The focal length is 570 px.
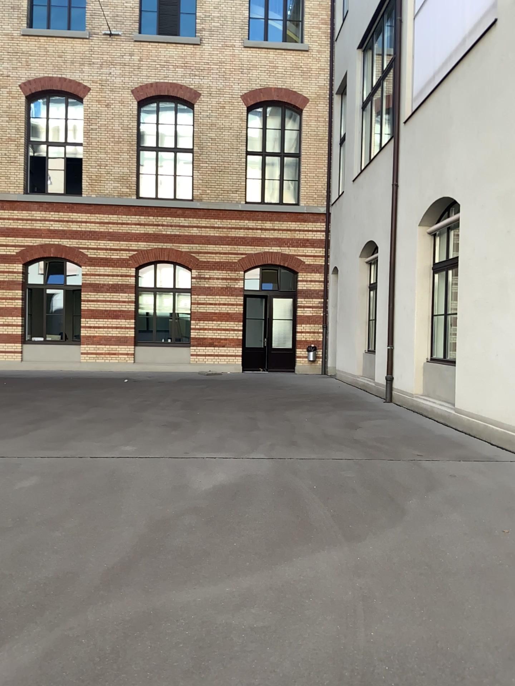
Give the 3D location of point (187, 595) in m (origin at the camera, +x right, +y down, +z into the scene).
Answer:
(-0.36, 1.28, 2.89)

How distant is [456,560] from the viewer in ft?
11.0

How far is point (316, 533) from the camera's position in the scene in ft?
12.3

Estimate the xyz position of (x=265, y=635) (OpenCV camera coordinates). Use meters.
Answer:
(0.03, 1.30, 2.54)

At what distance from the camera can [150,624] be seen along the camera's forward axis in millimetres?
2607

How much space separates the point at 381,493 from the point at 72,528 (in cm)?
238

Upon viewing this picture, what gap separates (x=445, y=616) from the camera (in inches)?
106

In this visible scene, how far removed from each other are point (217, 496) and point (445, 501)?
5.87 feet

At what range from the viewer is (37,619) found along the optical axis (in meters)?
2.64

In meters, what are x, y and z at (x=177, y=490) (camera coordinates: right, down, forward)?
(-0.66, 1.20, 4.61)

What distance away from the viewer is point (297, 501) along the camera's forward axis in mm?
4406

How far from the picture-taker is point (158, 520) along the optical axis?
3953 millimetres

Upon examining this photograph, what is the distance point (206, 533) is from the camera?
3.72 m

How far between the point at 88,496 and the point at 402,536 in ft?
7.73

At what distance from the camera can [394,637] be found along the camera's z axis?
2518mm
